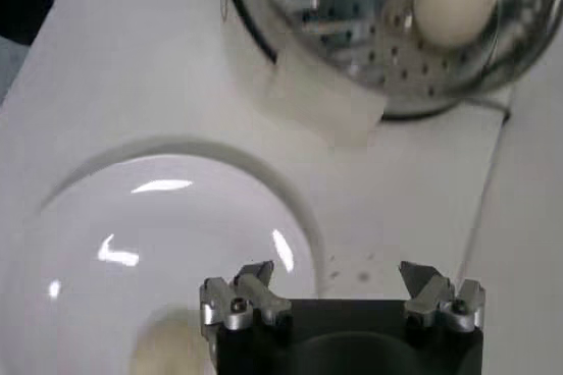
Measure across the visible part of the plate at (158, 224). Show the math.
Physical size ≈ 17.2 cm
Opposite edges: (100, 170), (161, 316)
Size in pixels = √((161 − 100)² + (316 − 170)²) = 158 px
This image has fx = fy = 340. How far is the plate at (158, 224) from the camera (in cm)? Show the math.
Depth = focal length × physical size ÷ size in pixels = 340 × 17.2 ÷ 158 = 37.0 cm
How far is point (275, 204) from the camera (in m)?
0.397
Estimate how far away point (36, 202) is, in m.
0.348
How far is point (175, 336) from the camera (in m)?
0.364
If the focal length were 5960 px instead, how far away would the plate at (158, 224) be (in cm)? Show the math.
Depth = focal length × physical size ÷ size in pixels = 5960 × 17.2 ÷ 158 = 648.8 cm
